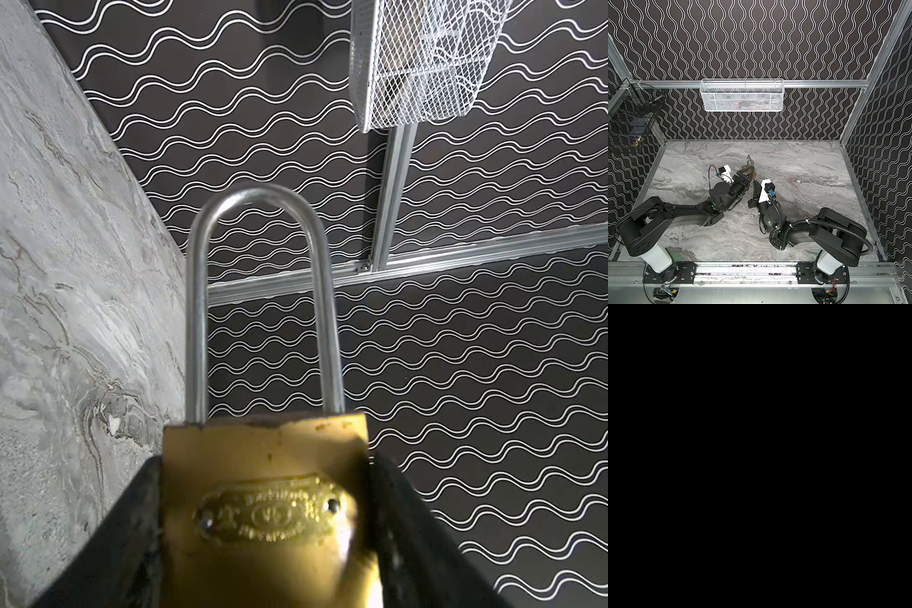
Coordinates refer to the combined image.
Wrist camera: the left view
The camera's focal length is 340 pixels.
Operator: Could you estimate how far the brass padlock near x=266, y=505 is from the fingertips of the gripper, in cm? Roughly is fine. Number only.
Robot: 1
